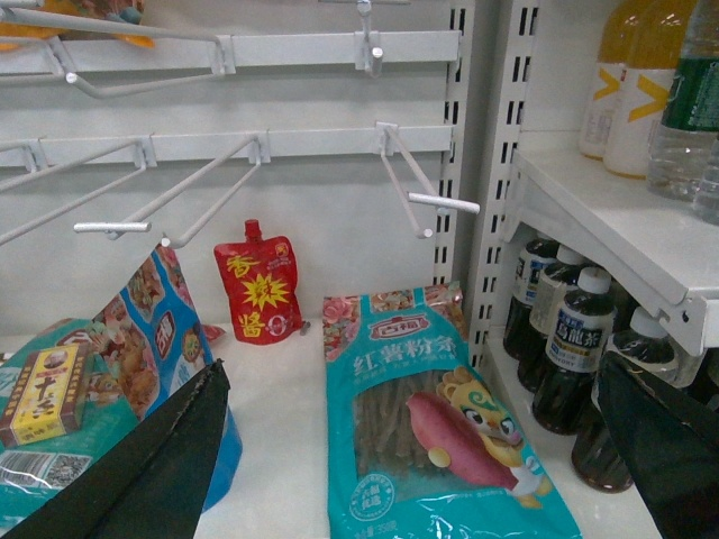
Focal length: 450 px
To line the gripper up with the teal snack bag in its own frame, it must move 0.266 m down.
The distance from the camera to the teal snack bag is 0.426 m.
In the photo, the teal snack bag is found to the right of the gripper.
